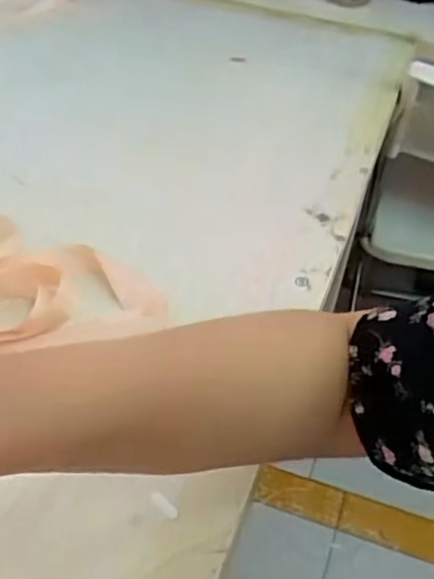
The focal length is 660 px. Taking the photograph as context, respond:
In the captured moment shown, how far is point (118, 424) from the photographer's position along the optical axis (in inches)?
9.39

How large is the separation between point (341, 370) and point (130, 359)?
4.42 inches

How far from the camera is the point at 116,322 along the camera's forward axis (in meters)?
0.449

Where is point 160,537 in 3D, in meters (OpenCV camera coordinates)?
(-0.030, 0.133, 0.349)

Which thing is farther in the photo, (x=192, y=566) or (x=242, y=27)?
(x=242, y=27)

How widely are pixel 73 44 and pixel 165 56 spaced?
0.379ft

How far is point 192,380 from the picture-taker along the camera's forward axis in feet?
0.883

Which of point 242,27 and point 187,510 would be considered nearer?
point 187,510

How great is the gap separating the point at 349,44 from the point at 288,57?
0.305 feet

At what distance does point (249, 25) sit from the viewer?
80.8 cm

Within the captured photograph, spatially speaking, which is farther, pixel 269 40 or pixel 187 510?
pixel 269 40

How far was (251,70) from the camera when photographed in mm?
757

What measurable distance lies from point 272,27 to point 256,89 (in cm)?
11.5

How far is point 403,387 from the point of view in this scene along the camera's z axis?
28.8 centimetres

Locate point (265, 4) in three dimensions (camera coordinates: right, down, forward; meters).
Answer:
(0.064, -0.376, 0.872)

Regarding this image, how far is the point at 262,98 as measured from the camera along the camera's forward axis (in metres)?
0.742

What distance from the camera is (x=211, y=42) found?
0.760 metres

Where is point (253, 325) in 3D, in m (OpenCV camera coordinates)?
(0.017, 0.017, 0.297)

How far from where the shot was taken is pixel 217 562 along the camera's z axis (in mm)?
341

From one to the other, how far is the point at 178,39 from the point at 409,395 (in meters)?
0.598

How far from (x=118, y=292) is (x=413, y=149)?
48.3cm
